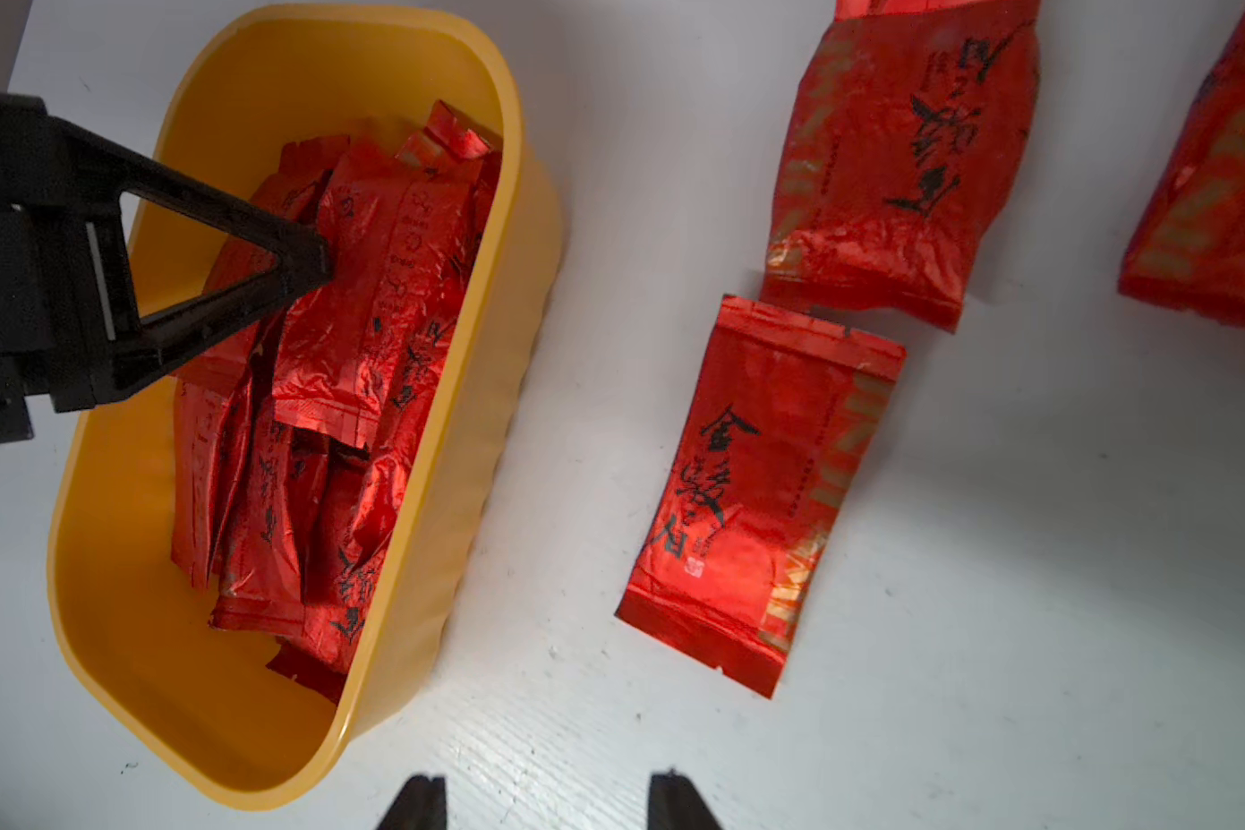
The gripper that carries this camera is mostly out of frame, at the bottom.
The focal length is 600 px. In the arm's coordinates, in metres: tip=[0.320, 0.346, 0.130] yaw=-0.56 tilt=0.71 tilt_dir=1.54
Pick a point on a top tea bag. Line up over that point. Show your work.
Top tea bag: at (394, 301)
Where the gripper would land: (683, 667)
Offset right in the picture ≈ -0.084 m
Offset up in the picture ≈ 0.114 m
Picture right, in the arm's axes = (cos(yaw), sin(yaw)) = (cos(-0.56), sin(-0.56)) = (0.847, -0.531)
Picture up, in the arm's axes = (-sin(yaw), cos(yaw)) = (0.531, 0.847)
Move = offset right × picture right + offset up × picture up = -0.084 × (0.847, -0.531) + 0.114 × (0.531, 0.847) = (-0.011, 0.141) m
Goal = tip + move = (0.320, 0.346) + (-0.011, 0.141) = (0.309, 0.487) m
Length of the move = √((-0.011)² + 0.141²) = 0.141 m
Lined up before the move (within 0.02 m)? 0.141 ≥ 0.02, so no
